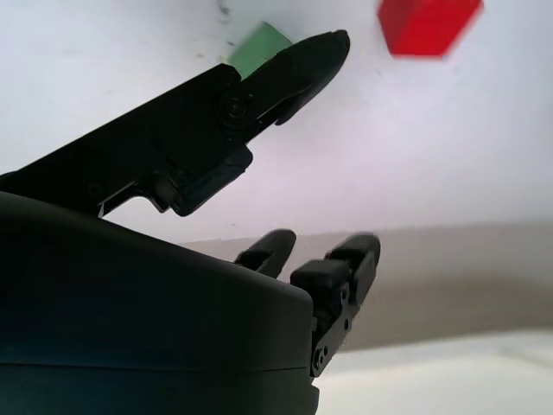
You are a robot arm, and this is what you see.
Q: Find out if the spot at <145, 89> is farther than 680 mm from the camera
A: No.
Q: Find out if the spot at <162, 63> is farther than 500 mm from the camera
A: No.
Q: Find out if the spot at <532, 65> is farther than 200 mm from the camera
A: Yes.
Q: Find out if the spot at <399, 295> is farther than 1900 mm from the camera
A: No.
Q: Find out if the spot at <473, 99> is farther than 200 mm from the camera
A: Yes.
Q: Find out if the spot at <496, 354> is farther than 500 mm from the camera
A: Yes.
